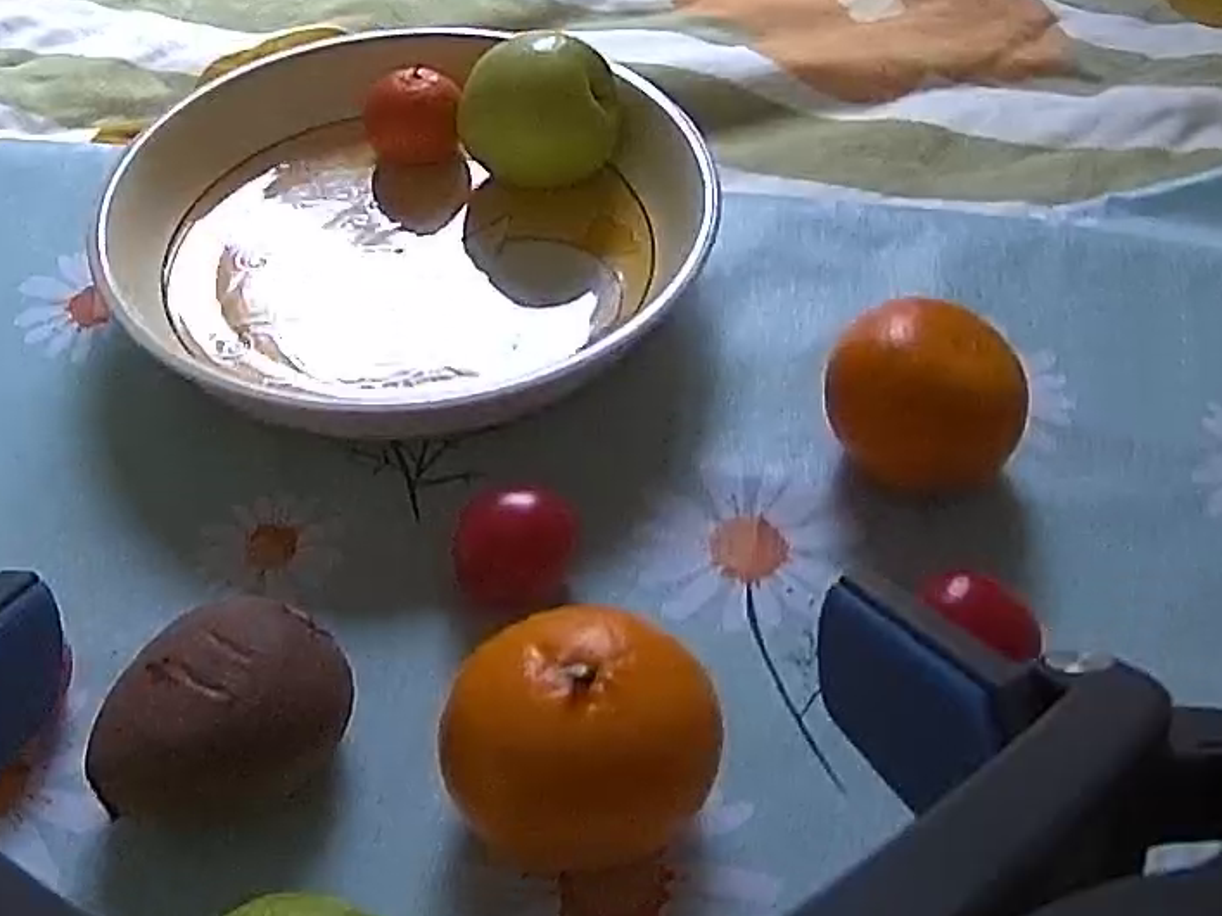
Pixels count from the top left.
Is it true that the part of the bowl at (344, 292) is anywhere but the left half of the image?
no
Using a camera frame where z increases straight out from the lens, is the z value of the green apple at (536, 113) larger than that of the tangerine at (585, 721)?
yes
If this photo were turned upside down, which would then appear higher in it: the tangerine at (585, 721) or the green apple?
the tangerine
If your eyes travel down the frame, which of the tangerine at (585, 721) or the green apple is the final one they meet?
the tangerine
